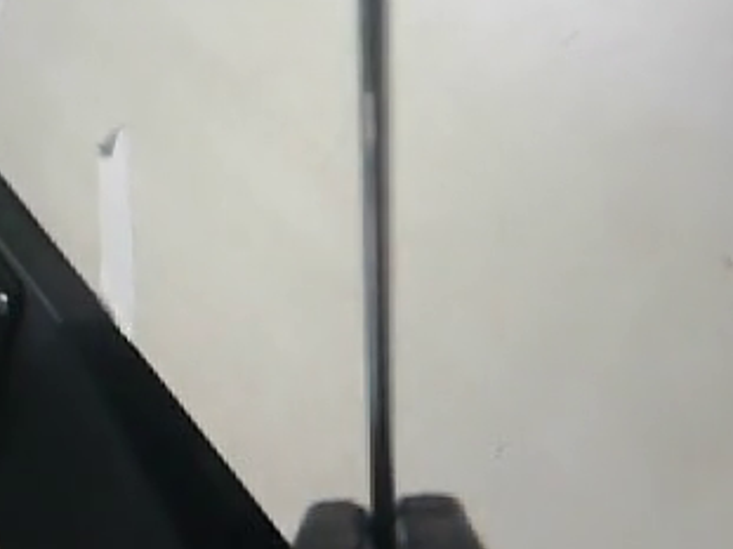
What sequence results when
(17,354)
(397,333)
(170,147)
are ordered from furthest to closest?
(17,354)
(170,147)
(397,333)

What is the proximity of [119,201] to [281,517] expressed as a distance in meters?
0.121

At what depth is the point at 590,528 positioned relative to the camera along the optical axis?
24.2cm

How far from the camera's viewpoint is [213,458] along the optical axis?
1.220 feet

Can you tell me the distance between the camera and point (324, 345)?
303mm

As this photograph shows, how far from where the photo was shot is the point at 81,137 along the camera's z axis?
1.290ft

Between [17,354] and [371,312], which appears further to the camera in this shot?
[17,354]

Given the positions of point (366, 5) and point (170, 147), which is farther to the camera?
point (170, 147)

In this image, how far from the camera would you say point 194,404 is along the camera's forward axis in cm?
35.0

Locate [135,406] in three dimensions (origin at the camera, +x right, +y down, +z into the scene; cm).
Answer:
(-7.4, 4.2, 37.4)

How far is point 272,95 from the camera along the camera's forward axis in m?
0.315

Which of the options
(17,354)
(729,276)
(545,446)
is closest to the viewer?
(729,276)

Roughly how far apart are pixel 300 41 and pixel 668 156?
0.117 metres

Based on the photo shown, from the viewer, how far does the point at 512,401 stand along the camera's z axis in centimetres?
25.6

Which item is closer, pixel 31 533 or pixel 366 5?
pixel 366 5

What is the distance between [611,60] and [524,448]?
0.280ft

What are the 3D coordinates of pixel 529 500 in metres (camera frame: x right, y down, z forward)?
(0.036, 0.050, 0.254)

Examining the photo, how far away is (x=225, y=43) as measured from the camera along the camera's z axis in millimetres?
329

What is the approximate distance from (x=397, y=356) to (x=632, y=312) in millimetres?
70

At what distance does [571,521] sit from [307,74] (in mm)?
133

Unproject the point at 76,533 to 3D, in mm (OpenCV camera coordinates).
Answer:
(-100, 90, 404)

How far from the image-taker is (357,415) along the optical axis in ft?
0.968

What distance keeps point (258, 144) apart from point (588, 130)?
11.2 cm
